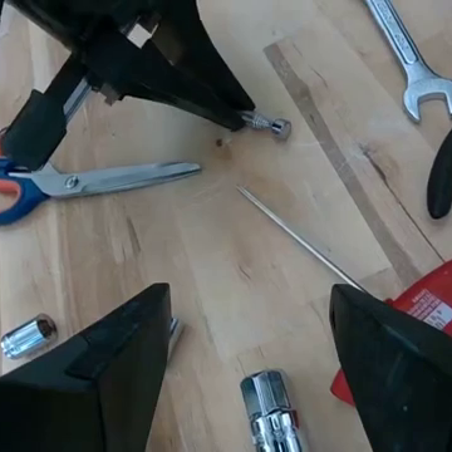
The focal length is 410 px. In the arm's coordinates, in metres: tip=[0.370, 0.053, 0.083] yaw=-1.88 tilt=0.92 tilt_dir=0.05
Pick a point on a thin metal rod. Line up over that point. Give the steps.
Thin metal rod: at (310, 249)
Going straight down, the gripper lands at: (319, 352)
Error right in the picture ≈ 0.003 m
Error up in the picture ≈ 0.048 m
Picture right, in the arm's axes = (cos(yaw), sin(yaw)) = (cos(-1.88), sin(-1.88)) = (-0.304, -0.953)
Picture up, in the arm's axes = (-sin(yaw), cos(yaw)) = (0.953, -0.304)
Move = error right × picture right + error up × picture up = 0.003 × (-0.304, -0.953) + 0.048 × (0.953, -0.304) = (0.045, -0.017) m
Target = tip + move = (0.370, 0.053) + (0.045, -0.017) = (0.415, 0.036) m
Length of the move = √(0.045² + (-0.017)²) = 0.048 m
Lined up already (within 0.02 m)? 0.048 ≥ 0.02, so no
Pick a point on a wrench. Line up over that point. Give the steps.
Wrench: at (431, 87)
Going straight down, the gripper lands at: (319, 352)
Error right in the picture ≈ 0.072 m
Error up in the picture ≈ 0.125 m
Picture right, in the arm's axes = (cos(yaw), sin(yaw)) = (cos(-1.88), sin(-1.88)) = (-0.304, -0.953)
Picture up, in the arm's axes = (-sin(yaw), cos(yaw)) = (0.953, -0.304)
Move = error right × picture right + error up × picture up = 0.072 × (-0.304, -0.953) + 0.125 × (0.953, -0.304) = (0.097, -0.107) m
Target = tip + move = (0.370, 0.053) + (0.097, -0.107) = (0.467, -0.054) m
Length of the move = √(0.097² + (-0.107)²) = 0.144 m
Lined up already (within 0.02 m)? 0.144 ≥ 0.02, so no
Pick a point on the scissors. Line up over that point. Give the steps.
Scissors: at (32, 186)
Going straight down, the gripper lands at: (319, 352)
Error right in the picture ≈ -0.181 m
Error up in the picture ≈ 0.123 m
Picture right, in the arm's axes = (cos(yaw), sin(yaw)) = (cos(-1.88), sin(-1.88)) = (-0.304, -0.953)
Picture up, in the arm's axes = (-sin(yaw), cos(yaw)) = (0.953, -0.304)
Move = error right × picture right + error up × picture up = -0.181 × (-0.304, -0.953) + 0.123 × (0.953, -0.304) = (0.172, 0.135) m
Target = tip + move = (0.370, 0.053) + (0.172, 0.135) = (0.542, 0.188) m
Length of the move = √(0.172² + 0.135²) = 0.219 m
Lined up already (within 0.02 m)? 0.219 ≥ 0.02, so no
